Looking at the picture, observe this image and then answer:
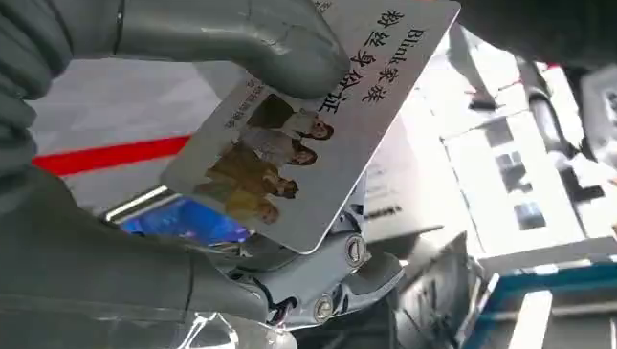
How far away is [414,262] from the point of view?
460.1 cm

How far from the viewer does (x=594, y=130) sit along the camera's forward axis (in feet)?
4.926

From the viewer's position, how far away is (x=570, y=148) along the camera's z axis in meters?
1.642

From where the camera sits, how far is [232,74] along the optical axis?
1.095 meters

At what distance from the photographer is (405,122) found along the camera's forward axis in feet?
14.866
